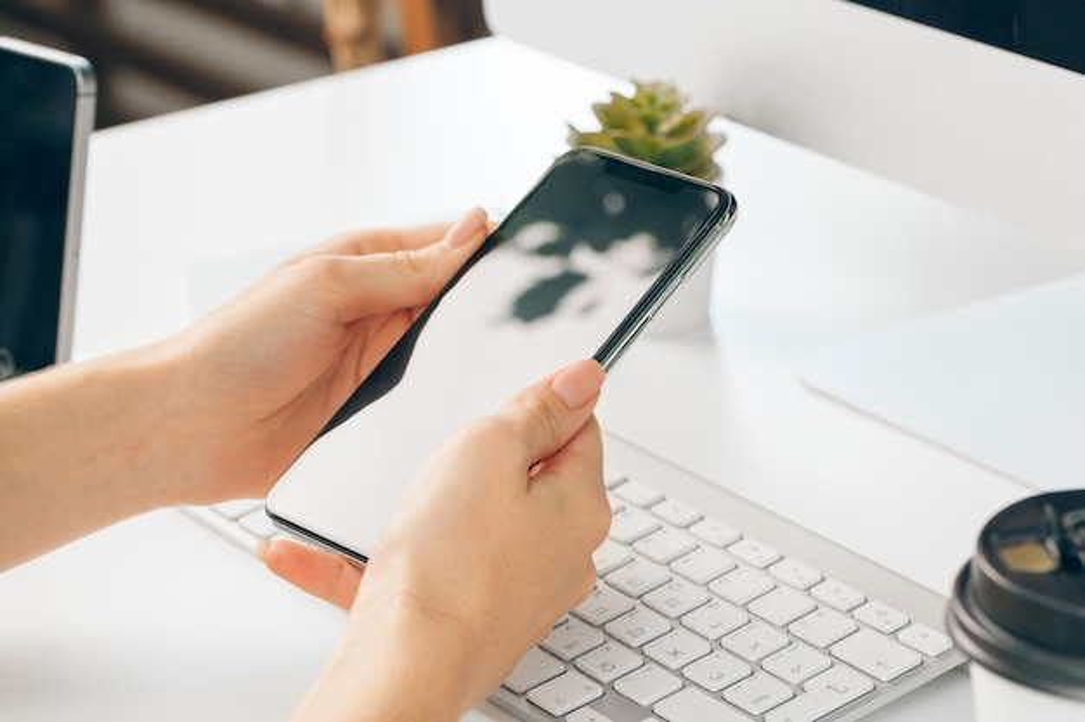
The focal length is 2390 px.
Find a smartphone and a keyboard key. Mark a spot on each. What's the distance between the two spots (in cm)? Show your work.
Smartphone: pixel (506, 329), depth ≈ 63.9 cm
Keyboard key: pixel (876, 655), depth ≈ 58.2 cm
Difference in the image plane ≈ 12.1 cm
Depth difference = 63.9 − 58.2 = 5.7 cm
Total distance = √(difference in the image plane² + depth difference²) = √(12.1² + 5.7²) = 13.4 cm
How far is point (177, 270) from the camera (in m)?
0.805
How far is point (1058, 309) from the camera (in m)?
0.743
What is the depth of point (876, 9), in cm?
67.4
